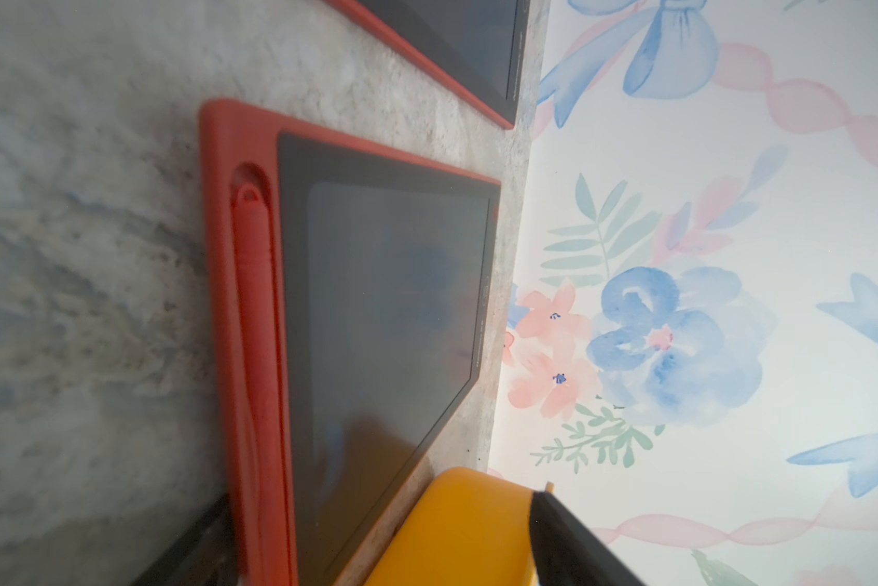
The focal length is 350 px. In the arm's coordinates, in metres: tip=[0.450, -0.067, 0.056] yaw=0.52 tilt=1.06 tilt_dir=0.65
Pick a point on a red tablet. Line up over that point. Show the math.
Red tablet: at (350, 230)
Going straight down, the gripper lands at: (310, 466)
Error right in the image ≈ 0.026 m
Error up in the image ≈ 0.064 m
Image right, in the arm's axes = (cos(yaw), sin(yaw)) = (cos(0.52), sin(0.52)) = (0.868, 0.497)
Image up, in the arm's axes = (-sin(yaw), cos(yaw)) = (-0.497, 0.868)
Move = error right × image right + error up × image up = 0.026 × (0.868, 0.497) + 0.064 × (-0.497, 0.868) = (-0.009, 0.068) m
Target = tip + move = (0.450, -0.067) + (-0.009, 0.068) = (0.441, 0.001) m
Distance to move = √((-0.009)² + 0.068²) = 0.069 m
Lined up before moving (within 0.02 m)? 0.069 ≥ 0.02, so no
